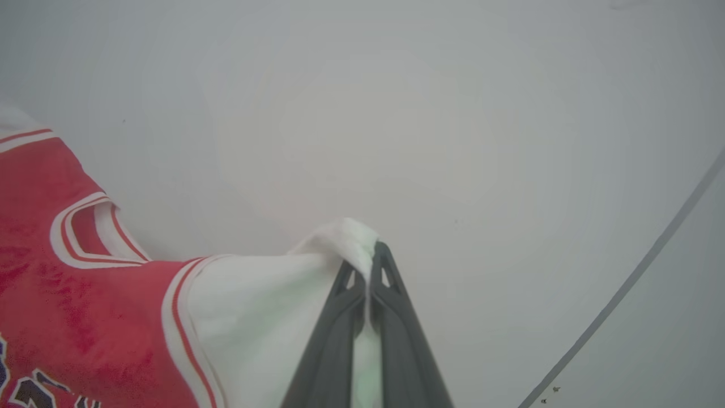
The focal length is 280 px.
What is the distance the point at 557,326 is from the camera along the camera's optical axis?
429 mm

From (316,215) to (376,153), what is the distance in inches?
4.97

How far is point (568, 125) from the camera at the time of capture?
0.349 m

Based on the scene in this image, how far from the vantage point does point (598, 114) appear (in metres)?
0.346

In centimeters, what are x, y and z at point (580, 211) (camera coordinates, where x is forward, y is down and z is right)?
(37.2, 1.1, 29.4)

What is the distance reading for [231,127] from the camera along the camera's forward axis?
14.57 inches

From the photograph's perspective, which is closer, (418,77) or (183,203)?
(418,77)

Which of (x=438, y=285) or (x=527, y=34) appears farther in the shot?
(x=438, y=285)

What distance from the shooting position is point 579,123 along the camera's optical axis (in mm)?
348

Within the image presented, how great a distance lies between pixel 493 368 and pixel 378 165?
38.3 cm

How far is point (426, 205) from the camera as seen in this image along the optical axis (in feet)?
1.247

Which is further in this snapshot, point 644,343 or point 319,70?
point 644,343

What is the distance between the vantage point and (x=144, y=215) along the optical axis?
445 millimetres

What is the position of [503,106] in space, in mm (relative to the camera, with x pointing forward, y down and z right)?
(347, -121, 176)

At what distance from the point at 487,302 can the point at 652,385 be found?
0.361 m

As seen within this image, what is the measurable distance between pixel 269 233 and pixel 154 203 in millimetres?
189

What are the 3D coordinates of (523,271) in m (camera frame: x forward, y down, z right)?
(0.402, 0.098, 0.234)

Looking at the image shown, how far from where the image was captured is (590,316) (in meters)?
0.421

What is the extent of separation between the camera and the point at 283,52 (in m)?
0.346

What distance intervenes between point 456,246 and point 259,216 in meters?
0.294

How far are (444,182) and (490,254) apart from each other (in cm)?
12.9
